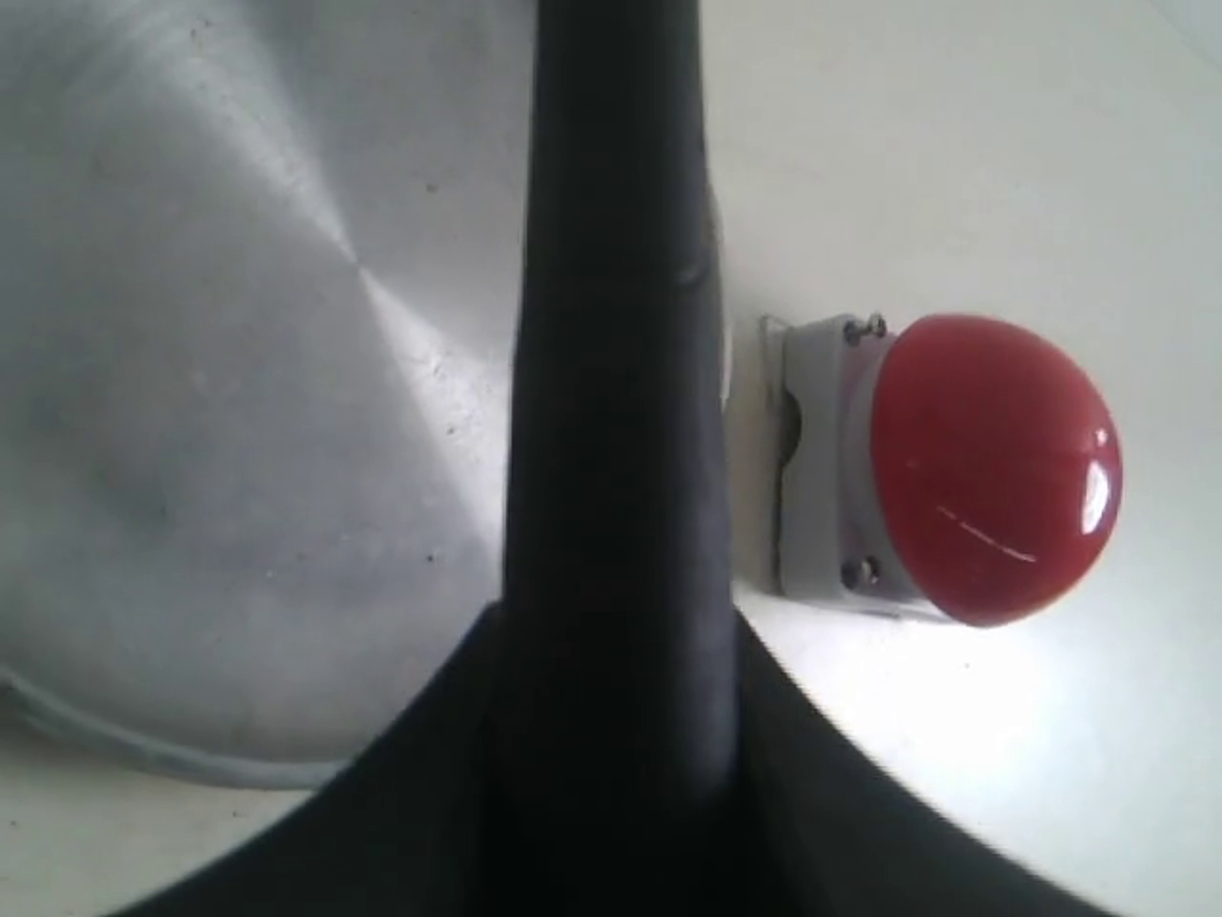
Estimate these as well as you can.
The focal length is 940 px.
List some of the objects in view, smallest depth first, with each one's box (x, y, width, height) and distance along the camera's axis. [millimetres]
round metal pan: [0, 0, 533, 787]; 189 mm
red dome push button: [871, 315, 252, 312]; 250 mm

